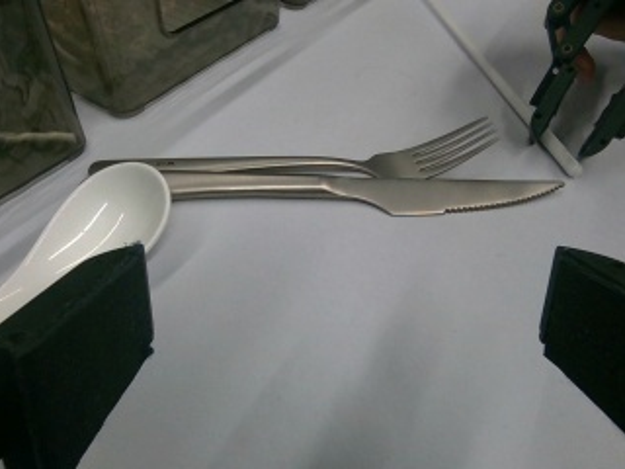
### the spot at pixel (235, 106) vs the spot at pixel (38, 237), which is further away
spot at pixel (235, 106)

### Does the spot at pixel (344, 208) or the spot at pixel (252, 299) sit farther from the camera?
spot at pixel (344, 208)

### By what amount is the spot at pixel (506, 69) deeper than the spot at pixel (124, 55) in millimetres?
103

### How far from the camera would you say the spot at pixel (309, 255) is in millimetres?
179

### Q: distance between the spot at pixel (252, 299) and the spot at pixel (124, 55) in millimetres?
133

